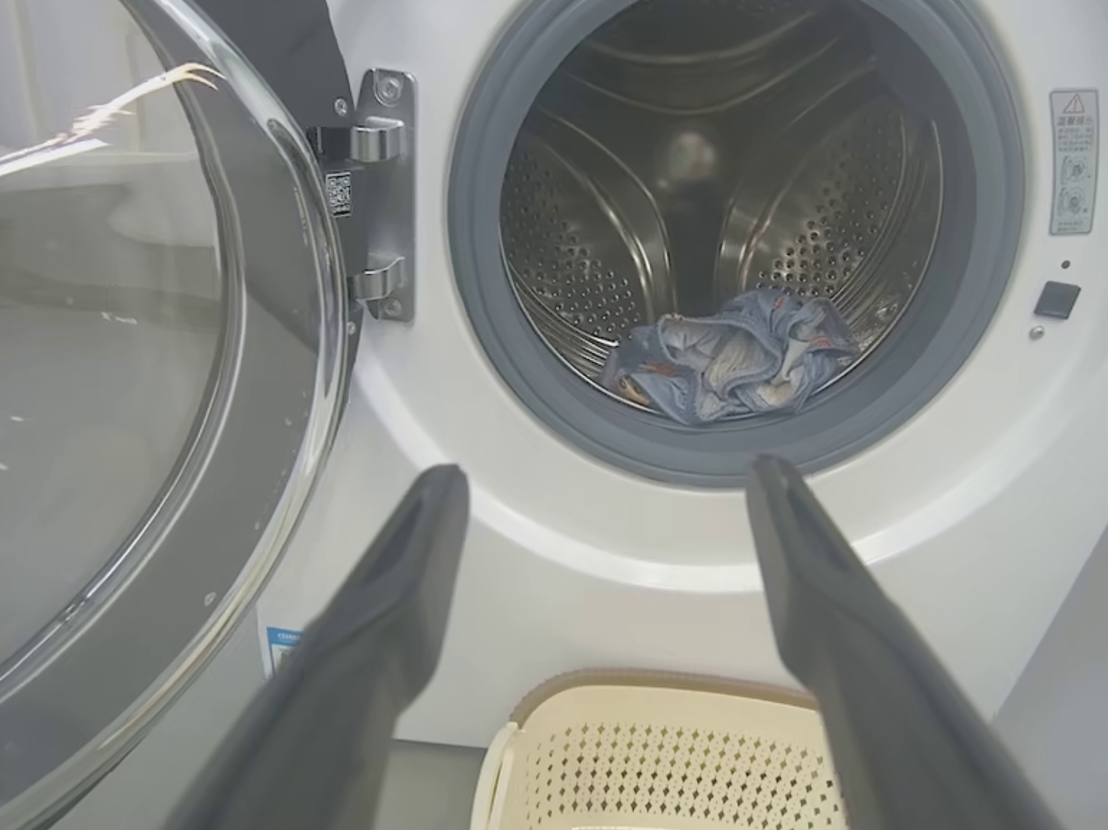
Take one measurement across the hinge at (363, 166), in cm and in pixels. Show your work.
True size ~ 12.3 cm
Endpoints: (362, 304), (365, 72)
Size in the image = sqrt((365 - 362)**2 + (304 - 72)**2) = 232 px
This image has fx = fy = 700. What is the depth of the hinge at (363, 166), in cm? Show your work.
Depth = focal length * true size / size in the image = 700 * 12.3 / 232 = 37.1 cm
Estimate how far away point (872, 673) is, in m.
0.07
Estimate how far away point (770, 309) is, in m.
0.53
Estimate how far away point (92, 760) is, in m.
0.20
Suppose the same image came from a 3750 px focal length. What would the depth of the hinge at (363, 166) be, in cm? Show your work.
Depth = focal length * true size / size in the image = 3750 * 12.3 / 232 = 198.8 cm
